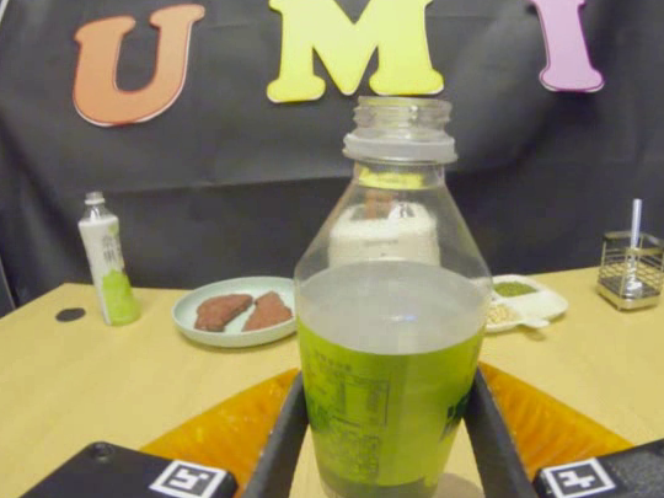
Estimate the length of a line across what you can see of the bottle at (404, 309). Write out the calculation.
Real size ≈ 5.5 cm
Endpoints: (296, 309), (486, 309)
Apparent size = 486 - 296 = 190 px
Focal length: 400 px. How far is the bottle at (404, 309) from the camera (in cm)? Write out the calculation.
Distance from the camera = focal length * real size / apparent size = 400 * 5.5 / 190 = 11.6 cm
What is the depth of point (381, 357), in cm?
9.9
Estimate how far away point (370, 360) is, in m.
0.10
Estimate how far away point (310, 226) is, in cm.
67.8
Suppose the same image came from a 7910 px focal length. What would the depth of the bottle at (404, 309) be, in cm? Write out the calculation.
Distance from the camera = focal length * real size / apparent size = 7910 * 5.5 / 190 = 229.0 cm
